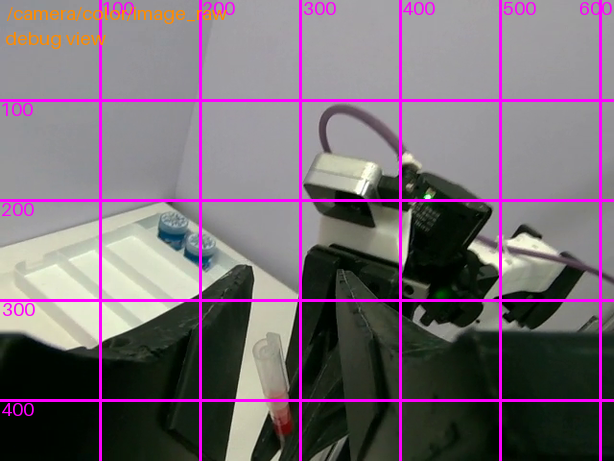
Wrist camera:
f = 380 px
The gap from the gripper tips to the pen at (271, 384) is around 5.4 cm.
